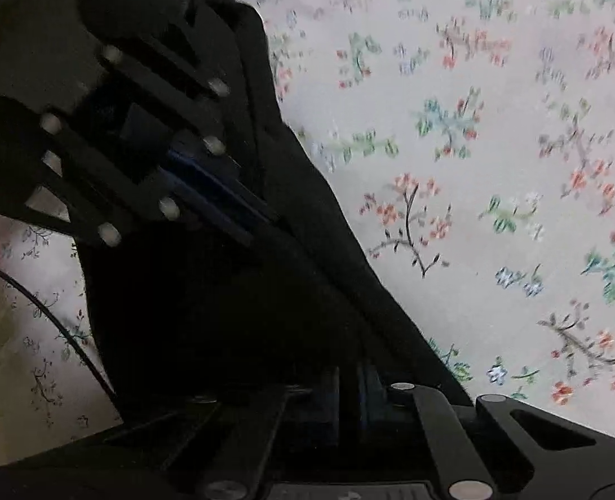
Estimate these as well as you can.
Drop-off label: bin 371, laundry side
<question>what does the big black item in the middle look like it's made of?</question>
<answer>It looks like fabric.</answer>
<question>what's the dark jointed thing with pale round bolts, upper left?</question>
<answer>a robot gripper</answer>
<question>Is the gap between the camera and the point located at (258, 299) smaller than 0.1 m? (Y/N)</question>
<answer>N</answer>
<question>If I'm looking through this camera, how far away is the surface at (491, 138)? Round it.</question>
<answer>Depth: 0.19 m.</answer>
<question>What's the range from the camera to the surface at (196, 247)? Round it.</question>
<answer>I'd say 0.21 m.</answer>
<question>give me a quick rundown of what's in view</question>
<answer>A black piece of cloth is lying on a pale surface printed with small flowers and sprigs. A dark robot gripper reaches in at the upper left, and the camera's own gripper shows along the bottom edge. The image is dim, so detail in the black areas is hard to see.</answer>
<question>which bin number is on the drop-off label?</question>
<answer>bin 371</answer>
